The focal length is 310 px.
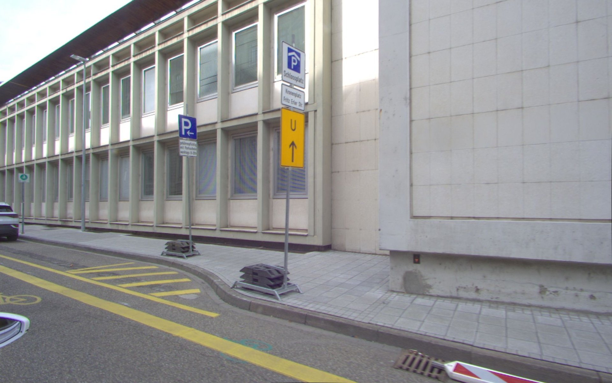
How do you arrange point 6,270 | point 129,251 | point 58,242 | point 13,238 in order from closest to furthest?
point 6,270 → point 129,251 → point 58,242 → point 13,238

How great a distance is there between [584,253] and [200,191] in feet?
37.5

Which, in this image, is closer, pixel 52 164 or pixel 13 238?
pixel 13 238

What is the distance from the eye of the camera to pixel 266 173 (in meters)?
10.2

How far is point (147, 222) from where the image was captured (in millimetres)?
14106

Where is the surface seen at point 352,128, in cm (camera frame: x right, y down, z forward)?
(131, -188, 897)

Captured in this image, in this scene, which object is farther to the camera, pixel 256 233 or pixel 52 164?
pixel 52 164

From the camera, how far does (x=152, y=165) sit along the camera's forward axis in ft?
50.1

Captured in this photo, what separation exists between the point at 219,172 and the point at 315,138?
4.06 m

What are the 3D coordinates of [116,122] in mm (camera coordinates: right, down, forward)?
(-9462, -3601, 15559)

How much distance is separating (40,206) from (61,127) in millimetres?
5343

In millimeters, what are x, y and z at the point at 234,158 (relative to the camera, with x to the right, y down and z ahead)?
(-2601, -1335, 11280)

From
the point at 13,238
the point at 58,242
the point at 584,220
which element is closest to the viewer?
the point at 584,220

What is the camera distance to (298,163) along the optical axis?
5.18 metres

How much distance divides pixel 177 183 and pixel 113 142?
4503 mm

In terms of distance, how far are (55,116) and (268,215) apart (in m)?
18.4

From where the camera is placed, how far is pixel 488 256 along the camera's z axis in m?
4.50

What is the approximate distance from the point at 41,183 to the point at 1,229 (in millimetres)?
10090

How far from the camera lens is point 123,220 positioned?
1531cm

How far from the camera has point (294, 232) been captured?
9496 mm

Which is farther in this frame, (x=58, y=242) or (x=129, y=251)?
(x=58, y=242)

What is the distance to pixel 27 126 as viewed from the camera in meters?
23.1

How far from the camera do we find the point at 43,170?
20922mm
